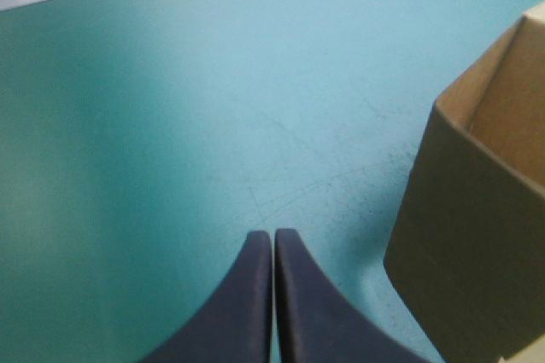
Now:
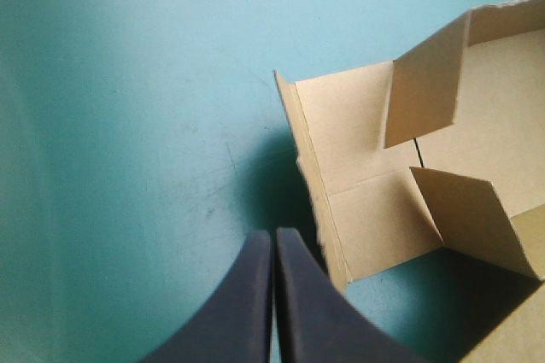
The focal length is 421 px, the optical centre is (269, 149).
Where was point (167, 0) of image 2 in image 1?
[184, 61]
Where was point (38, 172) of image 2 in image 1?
[85, 236]
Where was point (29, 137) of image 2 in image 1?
[75, 205]
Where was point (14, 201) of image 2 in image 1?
[67, 264]
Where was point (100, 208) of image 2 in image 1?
[140, 263]
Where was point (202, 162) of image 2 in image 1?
[228, 208]
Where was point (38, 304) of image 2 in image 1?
[94, 357]
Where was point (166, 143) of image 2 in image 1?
[193, 194]
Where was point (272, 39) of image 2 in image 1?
[284, 81]
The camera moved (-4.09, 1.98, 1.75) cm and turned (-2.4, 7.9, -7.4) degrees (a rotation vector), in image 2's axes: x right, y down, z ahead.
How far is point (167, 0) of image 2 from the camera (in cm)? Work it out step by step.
Match in image 1: (184, 61)
Lens distortion: small
Without the rotation = (184, 61) rotated by (2.4, -7.9, 7.4) degrees = (134, 24)
Shift in x = 134 - 167 = -33 px
Pixels from centre = 134 - 269 = -135 px
Depth = (focal length × move right - pixels from centre × move ahead) / shift = (421 × (-4.09) - (-135) × 1.75) / (-33) = (-1721.89 - (-236.25)) / (-33) = -1485.64 / (-33) = 45.0 cm
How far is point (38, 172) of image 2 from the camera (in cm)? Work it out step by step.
Match in image 1: (85, 236)
Lens distortion: small
Without the rotation = (85, 236) rotated by (2.4, -7.9, 7.4) degrees = (3, 194)
Shift in x = 3 - 38 = -35 px
Pixels from centre = 3 - 269 = -266 px
Depth = (focal length × move right - pixels from centre × move ahead) / shift = (421 × (-4.09) - (-266) × 1.75) / (-35) = (-1721.89 - (-465.5)) / (-35) = -1256.39 / (-35) = 35.9 cm
